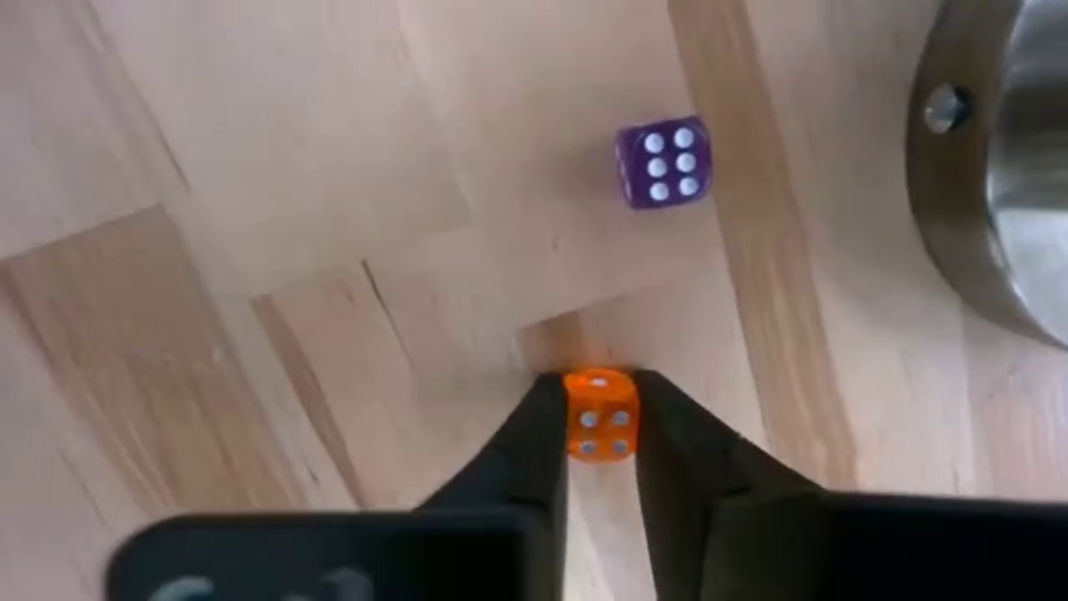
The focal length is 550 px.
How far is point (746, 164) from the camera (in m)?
0.103
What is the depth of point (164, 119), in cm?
9.6
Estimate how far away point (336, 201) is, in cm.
10.1
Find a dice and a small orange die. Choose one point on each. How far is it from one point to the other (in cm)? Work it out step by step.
Dice: at (661, 149), depth ≈ 9.3 cm
Small orange die: at (603, 391), depth ≈ 10.3 cm
Difference across the image ≈ 4.4 cm
Depth difference = 10.3 − 9.3 = 1.0 cm
Distance = √(difference across the image² + depth difference²) = √(4.4² + 1.0²) = 4.5 cm
